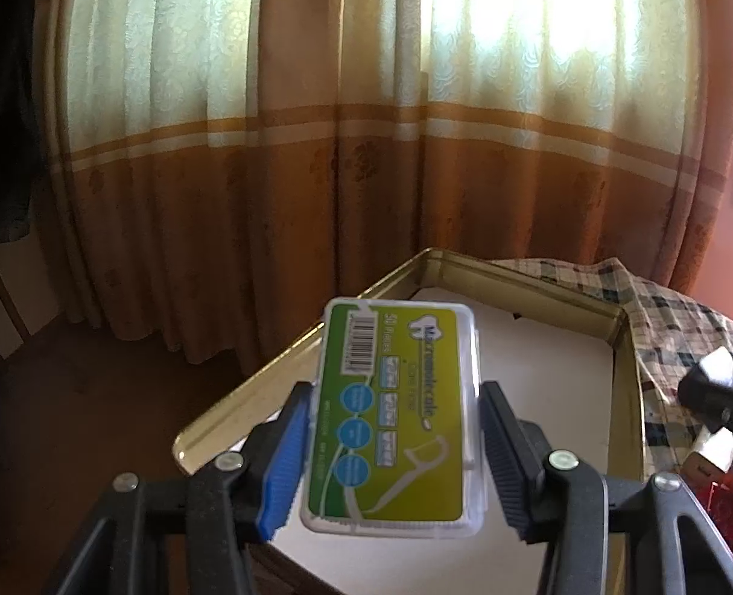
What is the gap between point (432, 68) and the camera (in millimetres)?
551

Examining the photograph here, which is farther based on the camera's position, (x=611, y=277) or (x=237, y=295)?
(x=237, y=295)

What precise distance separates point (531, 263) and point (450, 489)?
1.313ft

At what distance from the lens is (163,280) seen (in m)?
0.98

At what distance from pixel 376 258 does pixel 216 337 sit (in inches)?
23.97

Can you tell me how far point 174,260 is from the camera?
0.91 m

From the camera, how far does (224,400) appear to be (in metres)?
0.16

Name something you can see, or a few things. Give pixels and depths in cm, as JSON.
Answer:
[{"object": "green label", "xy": [394, 421], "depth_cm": 10.0}, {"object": "gold tin tray", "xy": [627, 366], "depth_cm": 20.8}]

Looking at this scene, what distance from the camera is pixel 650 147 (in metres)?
0.51

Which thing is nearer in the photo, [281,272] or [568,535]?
[568,535]

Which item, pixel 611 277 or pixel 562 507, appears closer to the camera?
pixel 562 507

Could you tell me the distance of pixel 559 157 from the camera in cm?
57.3

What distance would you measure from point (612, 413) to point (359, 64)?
684mm

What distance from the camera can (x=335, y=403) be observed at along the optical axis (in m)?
0.10

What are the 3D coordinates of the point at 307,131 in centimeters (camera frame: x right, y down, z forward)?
(-11.2, -30.5, 62.6)

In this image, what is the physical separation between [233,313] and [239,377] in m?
0.26

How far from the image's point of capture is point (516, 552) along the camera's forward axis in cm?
13.7

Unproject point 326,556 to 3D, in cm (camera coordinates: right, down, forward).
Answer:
(-2.1, 11.9, 13.9)
